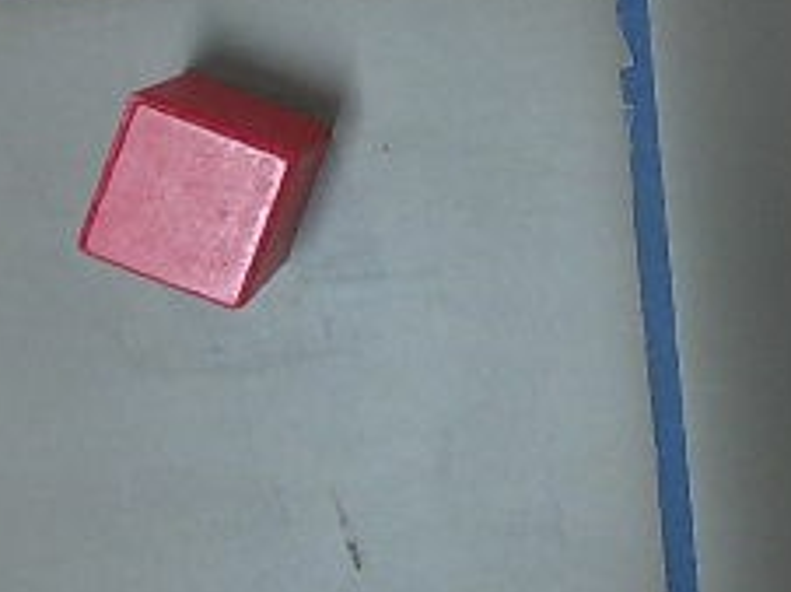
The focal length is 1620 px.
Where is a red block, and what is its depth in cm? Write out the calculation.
Pixel: (208, 173)
Edges: (168, 282), (240, 92)
Size in pixels = √((240 − 168)² + (282 − 92)²) = 203 px
Real size ≈ 5.7 cm
Depth = focal length × real size / size in pixels = 1620 × 5.7 / 203 = 45.5 cm
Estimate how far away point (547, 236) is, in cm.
48.9
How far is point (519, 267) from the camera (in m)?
0.491
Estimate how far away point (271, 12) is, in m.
0.480
